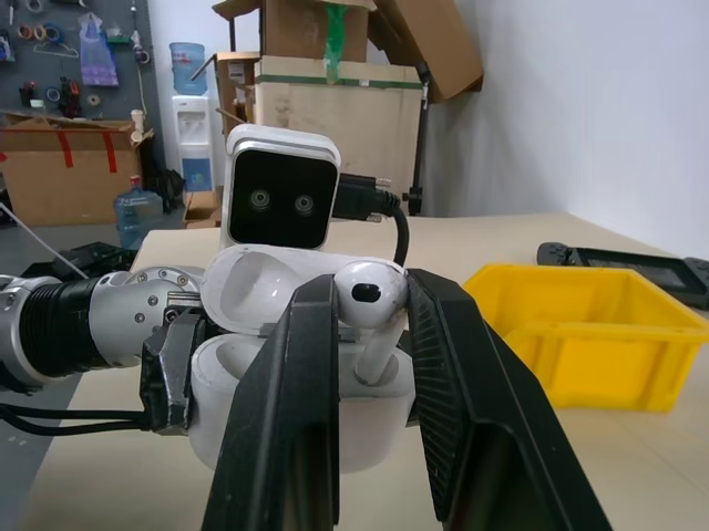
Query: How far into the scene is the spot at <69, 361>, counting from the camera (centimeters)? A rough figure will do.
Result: The spot at <69, 361> is at a depth of 24 cm.
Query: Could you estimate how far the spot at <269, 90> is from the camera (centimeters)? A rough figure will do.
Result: The spot at <269, 90> lies at roughly 98 cm from the camera.
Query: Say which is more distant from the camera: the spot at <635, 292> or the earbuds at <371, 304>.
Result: From the camera's viewpoint, the farther of the spot at <635, 292> and the earbuds at <371, 304> is the spot at <635, 292>.
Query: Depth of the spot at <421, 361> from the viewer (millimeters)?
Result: Looking through the camera, the spot at <421, 361> is about 78 mm away.
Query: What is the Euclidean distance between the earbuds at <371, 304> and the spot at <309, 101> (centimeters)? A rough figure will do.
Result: From the earbuds at <371, 304> to the spot at <309, 101> it is 99 cm.
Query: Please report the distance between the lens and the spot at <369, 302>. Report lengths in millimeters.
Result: The camera is separated from the spot at <369, 302> by 95 mm.
